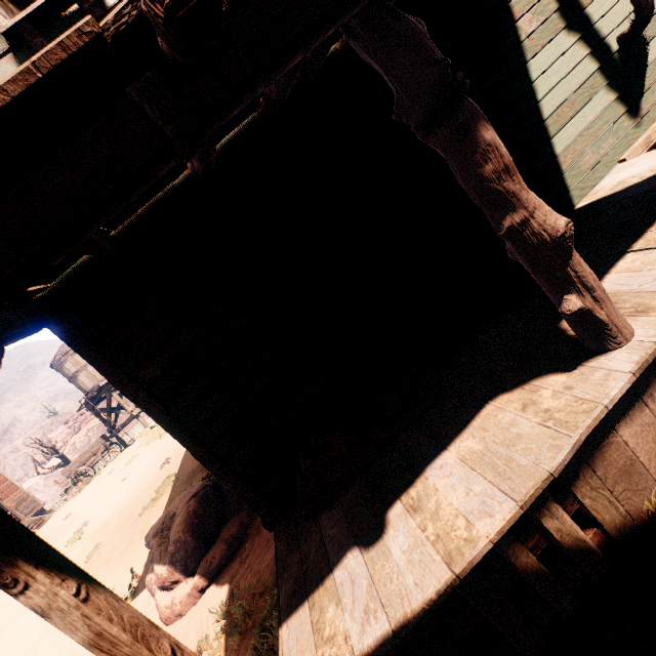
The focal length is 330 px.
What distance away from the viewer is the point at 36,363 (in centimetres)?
7631

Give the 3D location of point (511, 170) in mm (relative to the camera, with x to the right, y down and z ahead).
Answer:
(1020, -872, 1818)

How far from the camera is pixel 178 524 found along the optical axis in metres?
6.25

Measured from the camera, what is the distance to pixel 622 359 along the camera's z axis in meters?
2.00

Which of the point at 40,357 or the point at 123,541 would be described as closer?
the point at 123,541

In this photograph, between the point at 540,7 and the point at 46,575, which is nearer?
the point at 46,575

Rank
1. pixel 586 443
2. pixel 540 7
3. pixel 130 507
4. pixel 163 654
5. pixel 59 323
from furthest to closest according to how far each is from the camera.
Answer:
pixel 130 507 > pixel 540 7 > pixel 59 323 > pixel 586 443 > pixel 163 654

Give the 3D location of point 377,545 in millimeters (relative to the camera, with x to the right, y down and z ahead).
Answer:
(341, 1494, 2250)

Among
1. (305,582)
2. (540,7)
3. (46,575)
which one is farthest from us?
(540,7)

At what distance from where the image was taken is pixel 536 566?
1.92 meters

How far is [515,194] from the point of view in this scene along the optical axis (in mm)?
1849

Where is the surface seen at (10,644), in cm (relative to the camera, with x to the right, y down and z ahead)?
(-824, 822, 852)

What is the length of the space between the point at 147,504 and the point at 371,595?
11.5 meters

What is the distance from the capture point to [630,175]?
3.70m

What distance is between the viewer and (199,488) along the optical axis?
7.18 meters

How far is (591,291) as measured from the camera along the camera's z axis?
199 cm

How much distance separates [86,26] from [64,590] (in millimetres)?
2247

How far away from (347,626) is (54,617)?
1.51m

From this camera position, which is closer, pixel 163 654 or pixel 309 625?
pixel 163 654

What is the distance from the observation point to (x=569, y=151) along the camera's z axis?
13.2 feet

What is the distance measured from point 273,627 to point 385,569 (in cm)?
262

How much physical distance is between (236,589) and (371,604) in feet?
12.7

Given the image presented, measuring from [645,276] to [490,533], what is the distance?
2164mm
